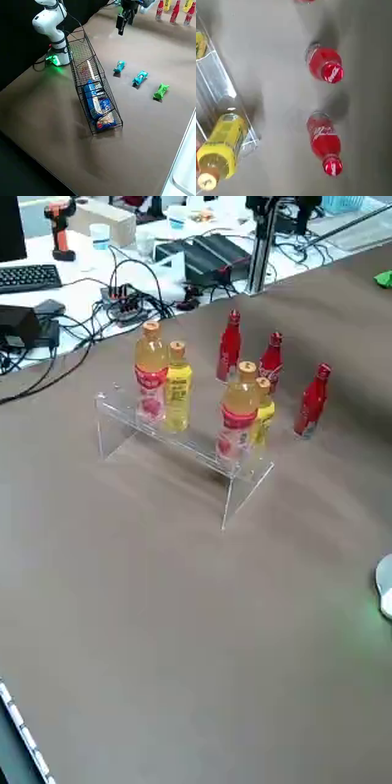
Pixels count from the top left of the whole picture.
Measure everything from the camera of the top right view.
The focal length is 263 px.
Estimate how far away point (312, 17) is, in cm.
49.6
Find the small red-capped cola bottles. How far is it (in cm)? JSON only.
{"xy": [323, 138], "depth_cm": 45.3}
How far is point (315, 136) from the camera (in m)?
0.469
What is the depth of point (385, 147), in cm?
57.5
